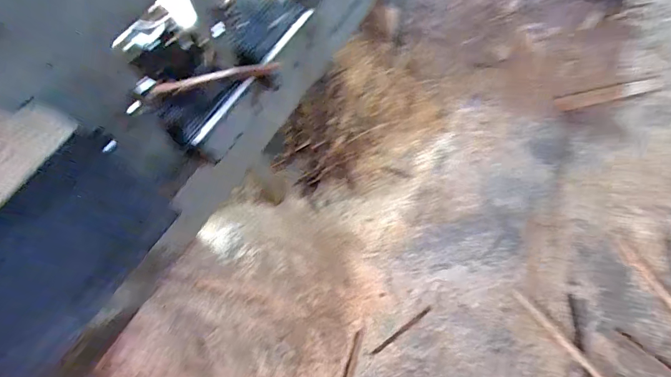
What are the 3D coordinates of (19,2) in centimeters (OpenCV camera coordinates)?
(-38.4, -22.6, 43.4)

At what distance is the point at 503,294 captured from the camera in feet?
4.235

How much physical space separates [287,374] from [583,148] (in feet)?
4.868

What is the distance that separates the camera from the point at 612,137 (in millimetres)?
1469

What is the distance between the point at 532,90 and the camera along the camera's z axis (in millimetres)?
1650

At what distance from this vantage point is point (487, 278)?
1315 mm

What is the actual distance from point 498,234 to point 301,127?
0.853m

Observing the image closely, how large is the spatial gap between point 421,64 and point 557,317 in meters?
1.166

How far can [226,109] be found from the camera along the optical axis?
0.734 m

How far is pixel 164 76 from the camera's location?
68.0 centimetres

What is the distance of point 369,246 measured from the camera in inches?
53.18

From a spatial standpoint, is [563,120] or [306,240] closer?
[306,240]

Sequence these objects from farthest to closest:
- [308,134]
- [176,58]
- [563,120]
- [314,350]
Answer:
[563,120] > [308,134] > [314,350] > [176,58]

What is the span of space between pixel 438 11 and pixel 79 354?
5.782ft

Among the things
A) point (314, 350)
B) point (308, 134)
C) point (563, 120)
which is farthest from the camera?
point (563, 120)

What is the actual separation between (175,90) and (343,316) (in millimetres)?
914

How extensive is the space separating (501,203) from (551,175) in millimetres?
241

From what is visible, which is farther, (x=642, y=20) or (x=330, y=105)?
(x=642, y=20)

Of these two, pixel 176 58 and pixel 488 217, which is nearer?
pixel 176 58

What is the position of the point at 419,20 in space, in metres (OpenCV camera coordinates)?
(0.375, -0.752, 1.611)

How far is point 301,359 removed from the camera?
114.8cm

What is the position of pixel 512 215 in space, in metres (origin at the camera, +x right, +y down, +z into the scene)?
(0.678, 0.104, 1.364)

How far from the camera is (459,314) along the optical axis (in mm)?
1266
